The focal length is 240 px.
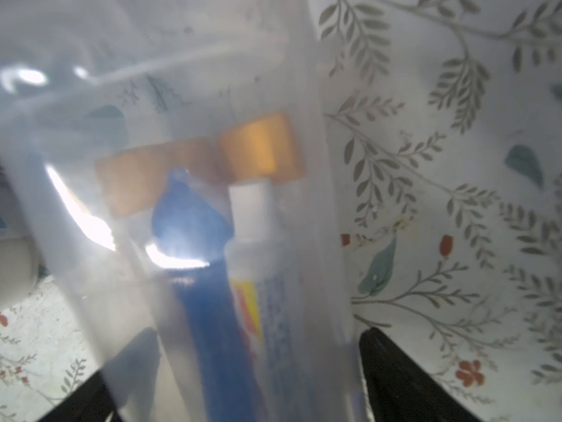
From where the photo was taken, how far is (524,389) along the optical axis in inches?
5.23

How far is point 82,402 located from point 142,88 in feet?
0.368

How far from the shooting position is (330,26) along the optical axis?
10.9 centimetres

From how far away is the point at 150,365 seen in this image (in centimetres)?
9.3

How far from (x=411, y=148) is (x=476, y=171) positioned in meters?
0.032

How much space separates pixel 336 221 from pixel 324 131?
41 millimetres

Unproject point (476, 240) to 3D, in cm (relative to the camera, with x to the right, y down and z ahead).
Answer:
(9.4, 1.3, 12.2)

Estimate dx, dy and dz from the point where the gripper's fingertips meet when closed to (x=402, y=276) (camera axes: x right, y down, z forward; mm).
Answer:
(67, -19, 28)

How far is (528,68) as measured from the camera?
11.4cm

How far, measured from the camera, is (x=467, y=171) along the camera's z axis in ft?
0.388

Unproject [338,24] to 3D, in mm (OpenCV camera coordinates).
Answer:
(26, -79, 109)

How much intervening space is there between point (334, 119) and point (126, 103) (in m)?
0.099

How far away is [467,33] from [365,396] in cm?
16.3

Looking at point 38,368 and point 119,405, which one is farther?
point 38,368

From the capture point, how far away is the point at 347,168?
0.117m

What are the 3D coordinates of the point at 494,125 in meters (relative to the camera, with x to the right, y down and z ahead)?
(0.098, -0.037, 0.116)

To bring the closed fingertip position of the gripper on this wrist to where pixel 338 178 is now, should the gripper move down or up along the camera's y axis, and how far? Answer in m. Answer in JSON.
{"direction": "up", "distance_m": 0.064}

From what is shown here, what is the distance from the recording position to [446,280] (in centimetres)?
12.5

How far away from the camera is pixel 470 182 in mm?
119

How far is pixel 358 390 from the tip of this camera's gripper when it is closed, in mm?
61

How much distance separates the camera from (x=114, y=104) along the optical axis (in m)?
0.105

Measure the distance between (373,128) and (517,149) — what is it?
6.7 cm

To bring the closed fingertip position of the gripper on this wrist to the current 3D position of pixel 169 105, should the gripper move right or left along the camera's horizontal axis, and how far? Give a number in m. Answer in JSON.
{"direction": "left", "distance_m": 0.046}

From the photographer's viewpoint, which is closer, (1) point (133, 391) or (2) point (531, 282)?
(1) point (133, 391)
